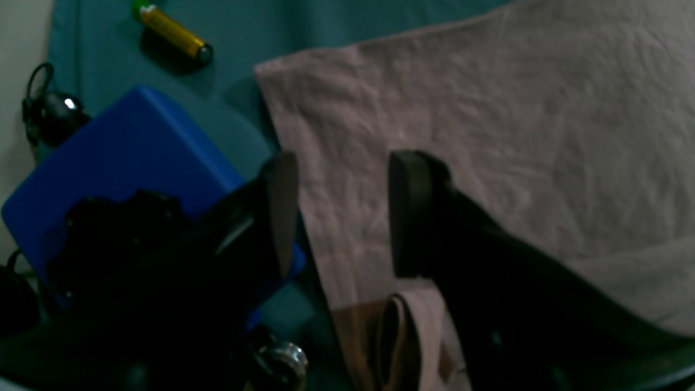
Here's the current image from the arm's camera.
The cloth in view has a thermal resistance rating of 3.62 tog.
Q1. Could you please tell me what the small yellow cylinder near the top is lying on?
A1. A teal surface

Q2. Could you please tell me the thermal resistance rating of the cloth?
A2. The cloth has a thermal resistance rating of 3.62 tog.

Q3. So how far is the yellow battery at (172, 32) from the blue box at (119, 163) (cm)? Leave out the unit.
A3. 8.8

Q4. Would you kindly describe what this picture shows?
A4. A dark gripper reaches over a greyish-brown cloth spread on a teal surface, with a blue box-like object and a small yellow cylinder resembling a battery to the left.

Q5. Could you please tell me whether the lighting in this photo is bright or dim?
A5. Fairly dim

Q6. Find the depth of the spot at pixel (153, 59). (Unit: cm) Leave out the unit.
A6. 18.7

